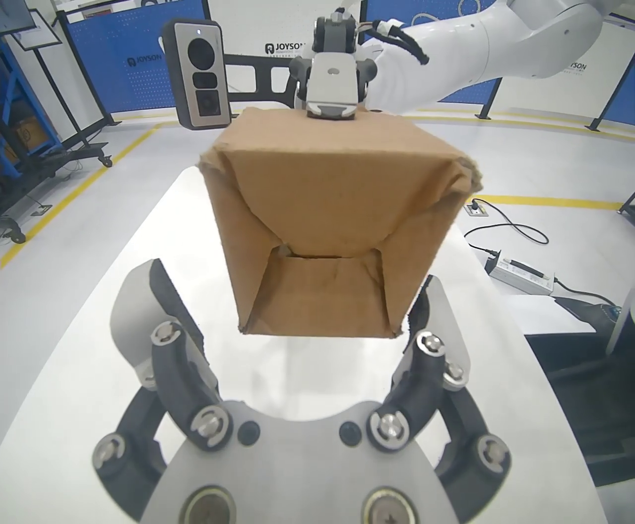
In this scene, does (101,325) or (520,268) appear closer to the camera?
(101,325)

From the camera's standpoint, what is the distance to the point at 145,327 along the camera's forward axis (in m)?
0.08

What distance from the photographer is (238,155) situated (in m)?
0.06

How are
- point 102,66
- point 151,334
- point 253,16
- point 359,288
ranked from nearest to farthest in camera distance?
point 151,334 < point 359,288 < point 253,16 < point 102,66

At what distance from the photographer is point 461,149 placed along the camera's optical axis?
2071 millimetres

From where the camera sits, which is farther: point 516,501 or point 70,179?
point 70,179

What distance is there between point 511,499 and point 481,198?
184.5cm

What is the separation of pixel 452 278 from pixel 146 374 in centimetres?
40.2

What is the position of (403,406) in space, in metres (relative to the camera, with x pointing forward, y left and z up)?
(0.062, -0.027, -0.038)

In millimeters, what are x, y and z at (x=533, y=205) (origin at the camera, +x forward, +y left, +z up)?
(1484, -1529, 404)

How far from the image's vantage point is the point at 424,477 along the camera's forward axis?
0.161ft

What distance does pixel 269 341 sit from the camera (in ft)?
0.95

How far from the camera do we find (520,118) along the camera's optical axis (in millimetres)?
2528

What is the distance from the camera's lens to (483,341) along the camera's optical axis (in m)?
0.29

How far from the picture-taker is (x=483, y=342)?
11.46 inches

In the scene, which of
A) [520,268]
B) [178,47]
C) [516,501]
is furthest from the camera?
[520,268]

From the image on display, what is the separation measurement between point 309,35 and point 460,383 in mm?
3045

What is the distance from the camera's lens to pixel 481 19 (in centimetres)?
23.2

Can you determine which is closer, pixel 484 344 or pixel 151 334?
pixel 151 334

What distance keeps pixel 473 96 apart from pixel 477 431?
3.57 m

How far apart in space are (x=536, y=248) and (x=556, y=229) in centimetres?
29.7

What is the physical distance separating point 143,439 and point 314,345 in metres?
0.23

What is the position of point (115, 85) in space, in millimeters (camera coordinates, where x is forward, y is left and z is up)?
(2475, 2115, 2047)
